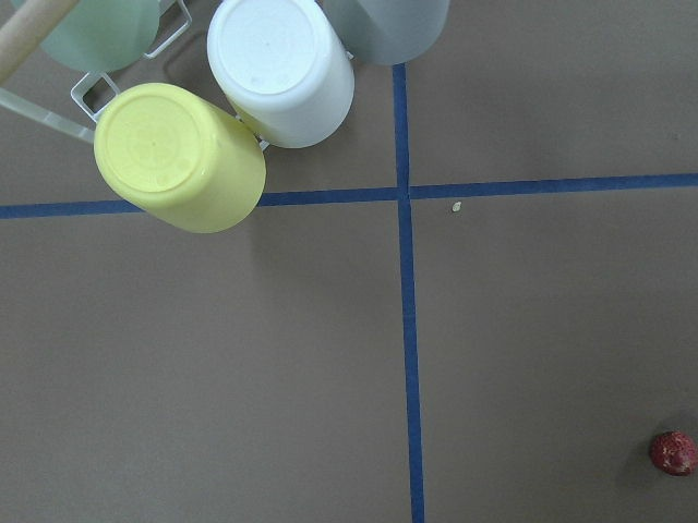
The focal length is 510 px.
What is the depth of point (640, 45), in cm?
37.6
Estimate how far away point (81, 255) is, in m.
0.389
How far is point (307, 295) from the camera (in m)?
0.385
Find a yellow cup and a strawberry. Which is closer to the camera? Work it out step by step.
Yellow cup: pixel (172, 155), depth ≈ 22.9 cm
Strawberry: pixel (672, 451), depth ≈ 35.7 cm
Comparison: 22.9 < 35.7
Closer: yellow cup
